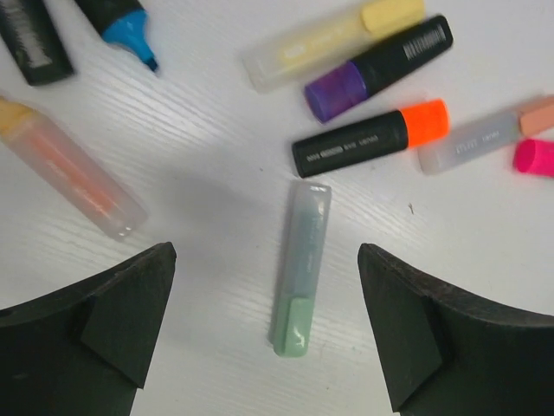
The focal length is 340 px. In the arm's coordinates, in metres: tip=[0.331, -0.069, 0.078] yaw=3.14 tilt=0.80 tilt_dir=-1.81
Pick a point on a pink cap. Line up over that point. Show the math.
Pink cap: pixel (533, 159)
Going straight down, the gripper lands at: (245, 226)
Gap right in the image: about 0.205 m
Gap up in the image: about 0.042 m
Image right, in the arm's axes = (cos(yaw), sin(yaw)) = (cos(3.14), sin(3.14)) = (-1.000, 0.002)
Image up, in the arm's axes = (-sin(yaw), cos(yaw)) = (-0.002, -1.000)
Move = gap right * image right + gap up * image up = 0.205 * (-1.000, 0.002) + 0.042 * (-0.002, -1.000) = (-0.205, -0.042) m
Goal = tip + move = (0.331, -0.069) + (-0.205, -0.042) = (0.126, -0.111) m
Length of the move = sqrt((-0.205)^2 + (-0.042)^2) = 0.209 m
Lined up already (within 0.02 m)? 0.209 >= 0.02, so no
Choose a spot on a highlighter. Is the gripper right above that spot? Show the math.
Highlighter: pixel (325, 42)
Going straight down, the gripper lands at: (245, 226)
Gap right in the image: about 0.046 m
Gap up in the image: about 0.108 m
Image right, in the arm's axes = (cos(yaw), sin(yaw)) = (cos(3.14), sin(3.14)) = (-1.000, 0.002)
Image up, in the arm's axes = (-sin(yaw), cos(yaw)) = (-0.002, -1.000)
Move = gap right * image right + gap up * image up = 0.046 * (-1.000, 0.002) + 0.108 * (-0.002, -1.000) = (-0.046, -0.108) m
Goal = tip + move = (0.331, -0.069) + (-0.046, -0.108) = (0.285, -0.177) m
Length of the move = sqrt((-0.046)^2 + (-0.108)^2) = 0.117 m
Lined up (within 0.02 m)? 0.117 >= 0.02, so no
